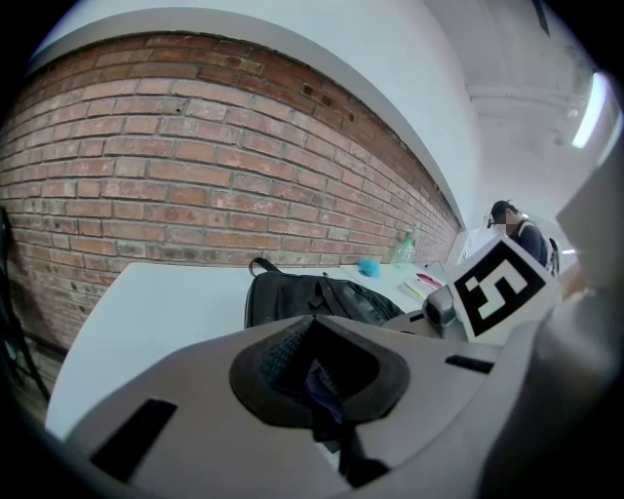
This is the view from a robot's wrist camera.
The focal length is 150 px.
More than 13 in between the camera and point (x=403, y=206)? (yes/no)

Yes.

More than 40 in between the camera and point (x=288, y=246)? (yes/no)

No.

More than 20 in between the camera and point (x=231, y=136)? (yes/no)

No.

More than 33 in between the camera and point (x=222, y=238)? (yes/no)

No.

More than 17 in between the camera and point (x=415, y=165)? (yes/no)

Yes.

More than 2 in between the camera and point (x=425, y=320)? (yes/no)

Yes.

